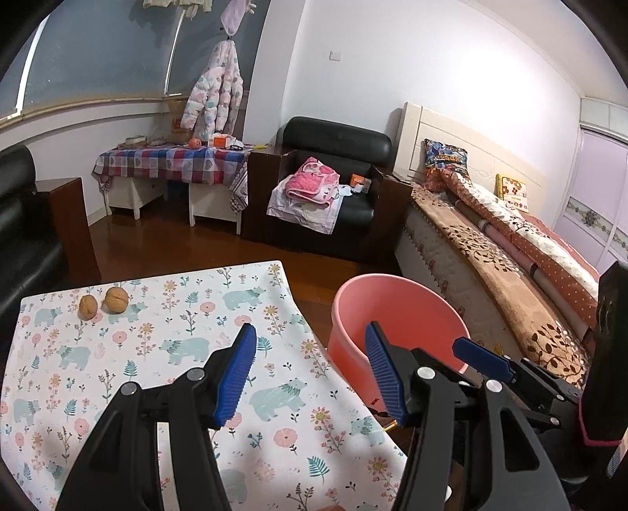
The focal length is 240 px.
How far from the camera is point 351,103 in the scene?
5.072ft

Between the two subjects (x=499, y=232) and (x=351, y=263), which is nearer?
(x=499, y=232)

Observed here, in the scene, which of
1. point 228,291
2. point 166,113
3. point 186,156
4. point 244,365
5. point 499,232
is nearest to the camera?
point 244,365

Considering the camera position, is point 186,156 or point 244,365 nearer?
point 244,365

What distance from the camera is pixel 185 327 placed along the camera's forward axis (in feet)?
0.921

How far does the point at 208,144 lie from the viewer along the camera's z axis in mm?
1314

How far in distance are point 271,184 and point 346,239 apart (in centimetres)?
51.4

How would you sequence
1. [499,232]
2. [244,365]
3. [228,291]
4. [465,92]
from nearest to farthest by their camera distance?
1. [244,365]
2. [228,291]
3. [499,232]
4. [465,92]

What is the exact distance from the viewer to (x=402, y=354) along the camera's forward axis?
0.298 ft

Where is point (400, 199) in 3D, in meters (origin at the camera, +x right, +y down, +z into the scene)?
(0.476, -0.363, 1.204)

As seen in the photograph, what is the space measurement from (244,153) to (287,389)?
1.262 metres

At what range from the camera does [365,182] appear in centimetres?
146.2

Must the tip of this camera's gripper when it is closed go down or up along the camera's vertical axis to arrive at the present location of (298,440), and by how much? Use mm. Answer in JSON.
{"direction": "down", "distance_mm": 135}

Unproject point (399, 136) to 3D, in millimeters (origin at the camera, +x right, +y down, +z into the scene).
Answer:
(653, -969, 1532)

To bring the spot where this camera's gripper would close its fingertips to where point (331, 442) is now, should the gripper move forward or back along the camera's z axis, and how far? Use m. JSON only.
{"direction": "forward", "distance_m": 0.064}

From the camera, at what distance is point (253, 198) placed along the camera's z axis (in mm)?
1288

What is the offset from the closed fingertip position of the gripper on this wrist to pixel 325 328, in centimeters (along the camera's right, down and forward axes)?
(5.4, 22.0, 84.8)

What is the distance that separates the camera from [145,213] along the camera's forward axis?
1561 millimetres

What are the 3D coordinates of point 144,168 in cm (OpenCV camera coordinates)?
(-110.1, -64.7, 121.5)

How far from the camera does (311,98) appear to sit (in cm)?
155.1

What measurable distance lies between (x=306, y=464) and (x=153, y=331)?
0.242 m

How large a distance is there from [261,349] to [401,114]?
1.959 metres

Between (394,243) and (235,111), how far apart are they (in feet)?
4.571

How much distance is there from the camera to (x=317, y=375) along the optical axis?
0.854ft

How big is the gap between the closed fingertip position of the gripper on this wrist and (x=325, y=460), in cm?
15.7

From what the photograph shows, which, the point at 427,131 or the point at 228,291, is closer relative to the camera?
the point at 228,291

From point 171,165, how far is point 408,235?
1.448 metres
